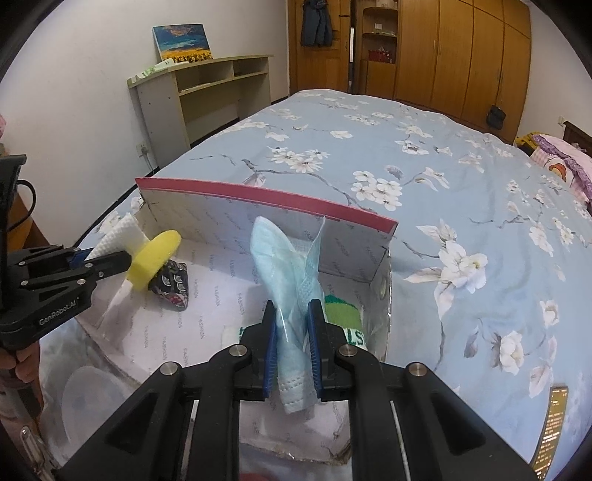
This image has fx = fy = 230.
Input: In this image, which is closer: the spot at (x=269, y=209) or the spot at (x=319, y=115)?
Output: the spot at (x=269, y=209)
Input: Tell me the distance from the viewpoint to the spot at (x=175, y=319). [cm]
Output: 19.2cm
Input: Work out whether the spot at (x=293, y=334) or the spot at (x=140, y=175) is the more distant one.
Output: the spot at (x=140, y=175)
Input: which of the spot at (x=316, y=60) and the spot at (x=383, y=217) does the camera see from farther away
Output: the spot at (x=316, y=60)
